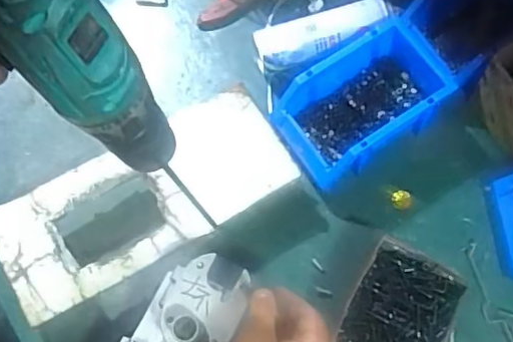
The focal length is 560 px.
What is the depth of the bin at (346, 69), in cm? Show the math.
Opposite edges: (290, 151), (433, 49)
Physical size: about 20.7 cm
Size in pixels = sqrt((433 - 290)^2 + (151 - 49)^2) = 176 px
Distance from the camera = focal length * physical size / size in pixels = 560 * 20.7 / 176 = 65.9 cm
